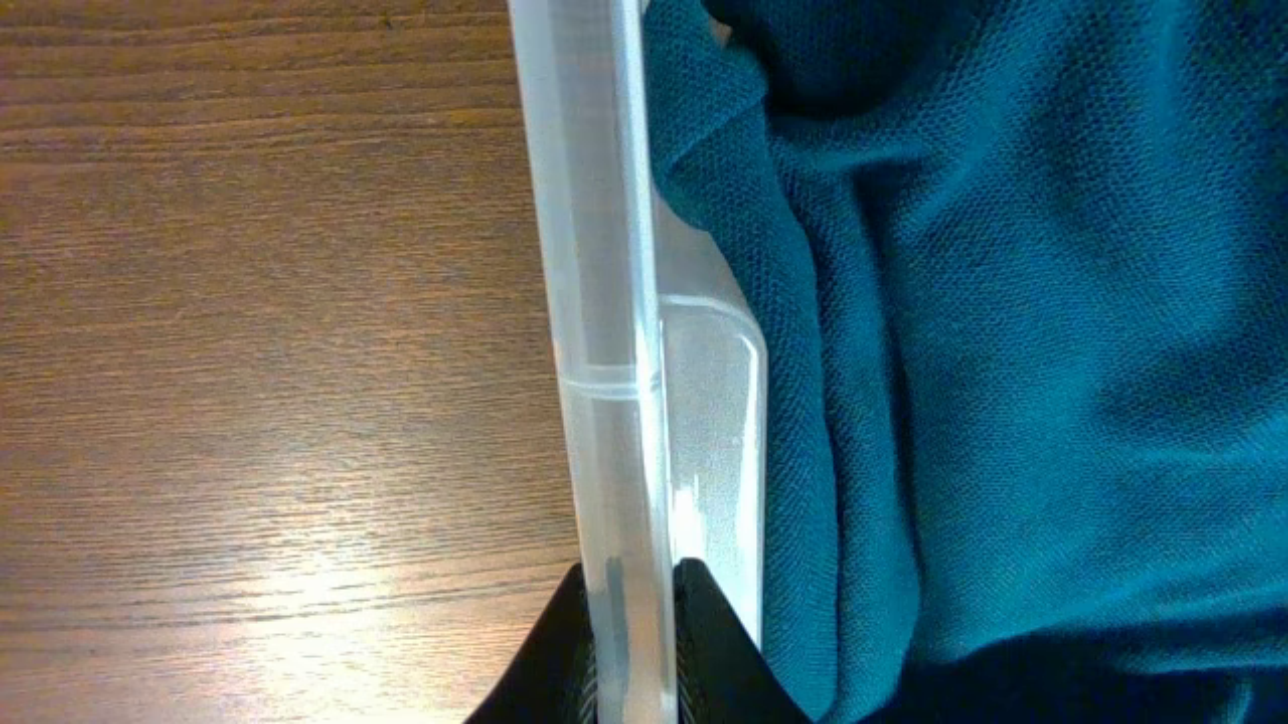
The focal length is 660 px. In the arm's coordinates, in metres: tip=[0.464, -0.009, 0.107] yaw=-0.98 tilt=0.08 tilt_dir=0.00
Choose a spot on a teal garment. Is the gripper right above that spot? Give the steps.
Teal garment: pixel (977, 173)
Spot straight below the gripper: (627, 327)
Offset right in the image ≈ 0.094 m
Offset up in the image ≈ 0.049 m
Image right, in the arm's axes = (cos(yaw), sin(yaw)) = (cos(-0.98), sin(-0.98)) = (0.557, -0.830)
Image up, in the arm's axes = (-sin(yaw), cos(yaw)) = (0.830, 0.557)
Move = offset right × image right + offset up × image up = 0.094 × (0.557, -0.830) + 0.049 × (0.830, 0.557) = (0.093, -0.051) m
Goal = tip + move = (0.464, -0.009) + (0.093, -0.051) = (0.557, -0.060) m
Length of the move = √(0.093² + (-0.051)²) = 0.106 m
Lined up (within 0.02 m)? 0.106 ≥ 0.02, so no
